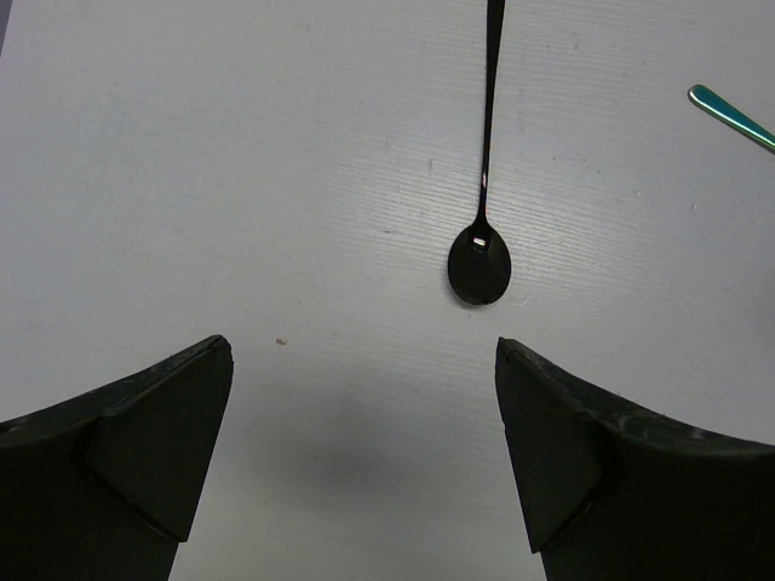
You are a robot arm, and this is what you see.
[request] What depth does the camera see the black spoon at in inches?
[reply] 11.4
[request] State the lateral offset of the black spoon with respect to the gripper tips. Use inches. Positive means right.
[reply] 2.6
